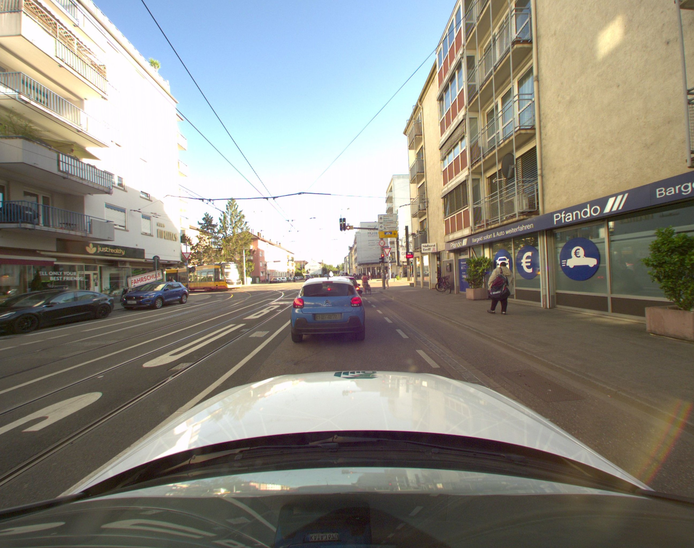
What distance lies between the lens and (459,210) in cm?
1277

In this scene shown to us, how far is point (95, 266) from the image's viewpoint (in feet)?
59.8

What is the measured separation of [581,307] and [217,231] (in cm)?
6643

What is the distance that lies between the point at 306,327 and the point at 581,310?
751 cm

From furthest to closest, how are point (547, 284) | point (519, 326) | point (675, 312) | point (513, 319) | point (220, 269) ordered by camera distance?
point (220, 269) → point (547, 284) → point (513, 319) → point (519, 326) → point (675, 312)

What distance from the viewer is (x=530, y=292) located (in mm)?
9140

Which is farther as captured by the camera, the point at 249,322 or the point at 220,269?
the point at 220,269

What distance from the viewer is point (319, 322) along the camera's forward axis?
563 cm

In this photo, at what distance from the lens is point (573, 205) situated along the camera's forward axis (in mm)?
6690

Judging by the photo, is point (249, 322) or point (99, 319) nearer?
point (249, 322)

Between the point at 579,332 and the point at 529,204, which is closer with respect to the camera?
the point at 579,332

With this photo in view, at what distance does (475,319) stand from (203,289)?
110 feet

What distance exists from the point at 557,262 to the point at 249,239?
61.1 m

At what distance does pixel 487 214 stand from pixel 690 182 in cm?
700

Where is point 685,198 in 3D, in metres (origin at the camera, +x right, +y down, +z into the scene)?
(6.11, -1.33, 4.76)

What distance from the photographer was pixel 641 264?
473 centimetres

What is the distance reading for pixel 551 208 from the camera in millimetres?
7964

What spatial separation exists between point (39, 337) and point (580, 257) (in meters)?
16.5

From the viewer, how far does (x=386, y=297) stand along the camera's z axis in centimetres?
1676

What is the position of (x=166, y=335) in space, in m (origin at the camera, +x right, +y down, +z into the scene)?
(-5.05, 1.71, 7.07)

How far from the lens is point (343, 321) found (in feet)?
18.5

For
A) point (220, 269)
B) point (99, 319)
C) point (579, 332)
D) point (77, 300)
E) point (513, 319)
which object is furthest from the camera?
point (220, 269)

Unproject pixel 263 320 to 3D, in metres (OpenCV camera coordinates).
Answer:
(-3.13, 1.67, 9.20)
